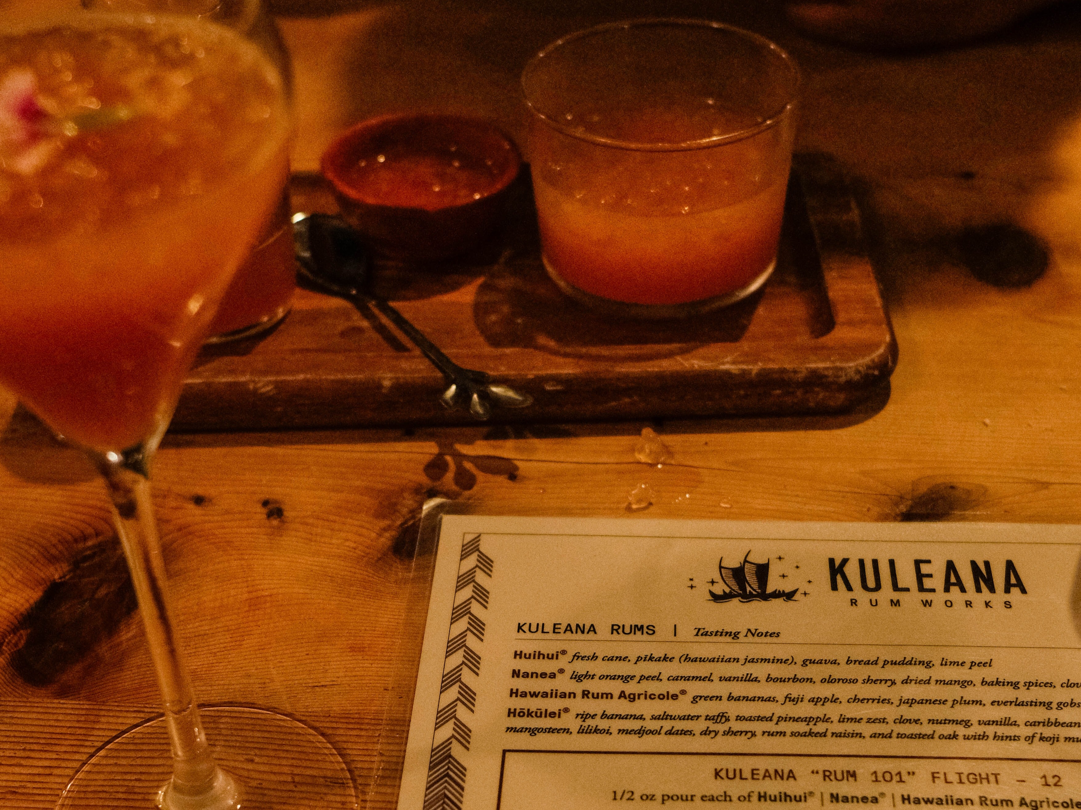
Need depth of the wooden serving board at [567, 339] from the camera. Looks like 45.0cm.
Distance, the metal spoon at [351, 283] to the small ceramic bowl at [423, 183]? approx 4.4cm
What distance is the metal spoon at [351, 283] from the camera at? It's about 47.1cm away.
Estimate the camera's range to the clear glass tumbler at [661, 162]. It's about 43.3cm away.
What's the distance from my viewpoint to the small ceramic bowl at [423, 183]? The camera is 49.2cm from the small ceramic bowl at [423, 183].
